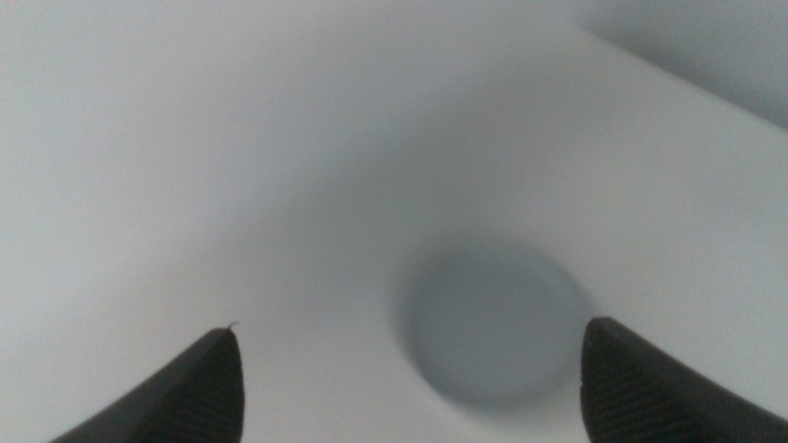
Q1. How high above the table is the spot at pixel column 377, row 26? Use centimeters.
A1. 20.4

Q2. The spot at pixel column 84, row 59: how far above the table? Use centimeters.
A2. 27.8

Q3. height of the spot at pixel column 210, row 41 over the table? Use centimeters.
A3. 25.3

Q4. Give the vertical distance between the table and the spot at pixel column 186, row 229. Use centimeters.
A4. 7.0

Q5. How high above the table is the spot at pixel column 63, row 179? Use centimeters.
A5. 18.3

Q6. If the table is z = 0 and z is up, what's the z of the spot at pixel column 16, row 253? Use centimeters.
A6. 13.1

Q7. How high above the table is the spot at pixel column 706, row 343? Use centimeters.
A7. 0.0

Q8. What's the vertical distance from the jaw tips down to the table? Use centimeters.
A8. 37.9

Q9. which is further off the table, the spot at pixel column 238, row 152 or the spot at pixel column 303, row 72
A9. spot at pixel column 303, row 72

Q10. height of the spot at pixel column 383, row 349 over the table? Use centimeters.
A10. 0.0

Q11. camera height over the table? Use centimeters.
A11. 48.3

